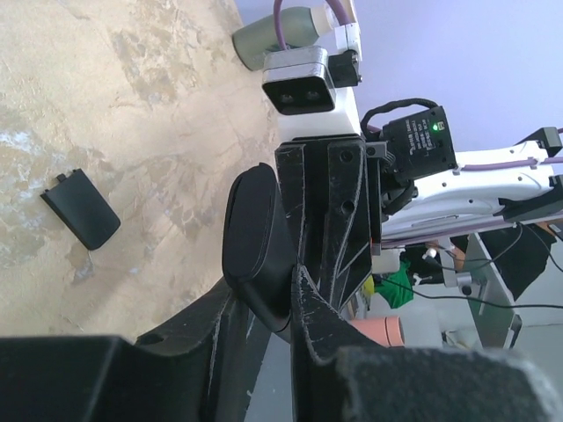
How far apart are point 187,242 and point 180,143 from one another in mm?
117

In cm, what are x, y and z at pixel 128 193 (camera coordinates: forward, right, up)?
(31.4, -14.6, 1.8)

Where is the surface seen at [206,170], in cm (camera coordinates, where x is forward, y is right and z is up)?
(43.8, -10.3, 5.5)

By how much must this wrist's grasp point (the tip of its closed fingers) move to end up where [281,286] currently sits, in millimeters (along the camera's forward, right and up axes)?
(-28, 6, -1)

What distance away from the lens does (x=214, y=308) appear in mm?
93

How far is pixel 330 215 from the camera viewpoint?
0.222m

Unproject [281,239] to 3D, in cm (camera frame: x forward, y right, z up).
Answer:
(11.7, -0.2, -0.9)

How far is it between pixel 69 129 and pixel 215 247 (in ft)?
0.673

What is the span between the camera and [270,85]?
21.9cm

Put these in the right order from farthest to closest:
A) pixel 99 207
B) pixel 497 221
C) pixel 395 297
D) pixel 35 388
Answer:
pixel 395 297
pixel 497 221
pixel 99 207
pixel 35 388

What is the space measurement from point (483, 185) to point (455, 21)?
38.5 cm

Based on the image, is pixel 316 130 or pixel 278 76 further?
pixel 316 130

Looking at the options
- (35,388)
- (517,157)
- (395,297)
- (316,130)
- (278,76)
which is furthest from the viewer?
(395,297)

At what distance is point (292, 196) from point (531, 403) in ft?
0.678

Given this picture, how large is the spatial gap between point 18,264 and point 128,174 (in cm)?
12.4

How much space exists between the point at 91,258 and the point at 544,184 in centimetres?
47.7

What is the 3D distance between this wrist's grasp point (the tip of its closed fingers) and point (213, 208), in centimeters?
30.2

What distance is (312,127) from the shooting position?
9.81 inches

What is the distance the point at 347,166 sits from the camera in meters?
0.222

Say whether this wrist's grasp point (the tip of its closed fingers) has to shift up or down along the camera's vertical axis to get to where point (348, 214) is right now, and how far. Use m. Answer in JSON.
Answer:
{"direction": "up", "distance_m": 0.024}

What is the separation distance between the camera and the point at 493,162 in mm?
398

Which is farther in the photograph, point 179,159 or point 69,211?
point 179,159

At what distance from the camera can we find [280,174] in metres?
0.238

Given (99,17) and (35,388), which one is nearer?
(35,388)

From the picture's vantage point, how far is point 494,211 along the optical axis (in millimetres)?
468

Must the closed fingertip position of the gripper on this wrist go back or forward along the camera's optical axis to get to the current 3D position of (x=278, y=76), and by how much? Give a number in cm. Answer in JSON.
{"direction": "forward", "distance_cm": 6.5}

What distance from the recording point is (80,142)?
0.911 ft
